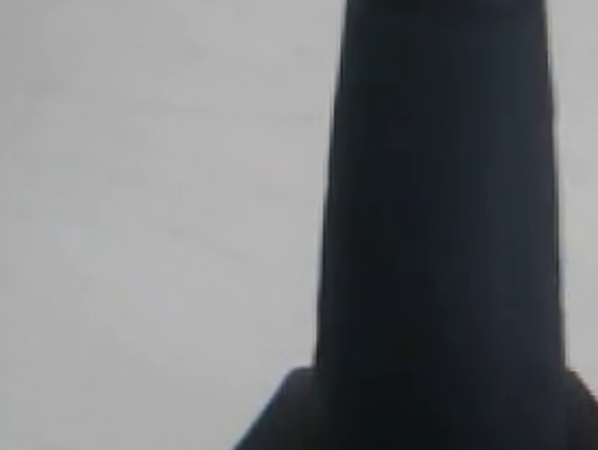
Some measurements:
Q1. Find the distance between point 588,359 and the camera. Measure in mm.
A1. 240

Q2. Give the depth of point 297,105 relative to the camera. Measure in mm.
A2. 264

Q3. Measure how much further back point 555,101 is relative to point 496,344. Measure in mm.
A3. 168

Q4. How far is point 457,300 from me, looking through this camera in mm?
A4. 85

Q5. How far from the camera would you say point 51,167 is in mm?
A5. 272

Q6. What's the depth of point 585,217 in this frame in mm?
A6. 246

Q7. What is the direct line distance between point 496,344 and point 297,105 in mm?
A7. 184

